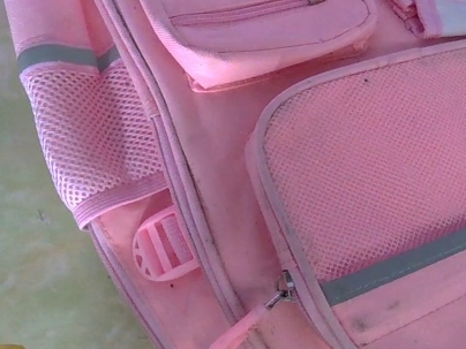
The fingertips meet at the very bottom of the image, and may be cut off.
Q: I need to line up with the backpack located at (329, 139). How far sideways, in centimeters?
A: 3.1 right
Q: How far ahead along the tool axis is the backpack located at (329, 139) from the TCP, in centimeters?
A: 11.8
